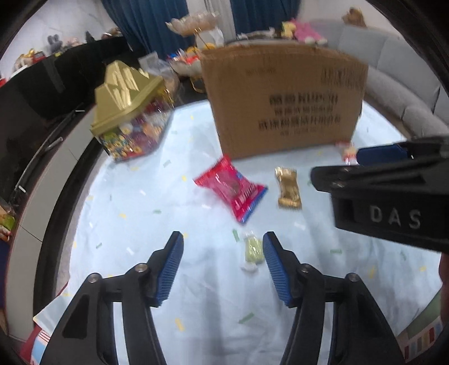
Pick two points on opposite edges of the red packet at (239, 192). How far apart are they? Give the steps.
Actual size ≈ 7.0 cm
Edges: (211, 167), (256, 207)
Size in pixels = √((256 − 211)² + (207 − 167)²) = 60 px
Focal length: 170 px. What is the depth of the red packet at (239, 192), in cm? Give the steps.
Depth = focal length × actual size / size in pixels = 170 × 7.0 / 60 = 19.8 cm
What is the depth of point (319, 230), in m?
0.165
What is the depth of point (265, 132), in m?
0.212
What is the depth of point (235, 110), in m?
0.183
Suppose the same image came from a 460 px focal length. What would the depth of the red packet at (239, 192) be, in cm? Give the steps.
Depth = focal length × actual size / size in pixels = 460 × 7.0 / 60 = 53.7 cm
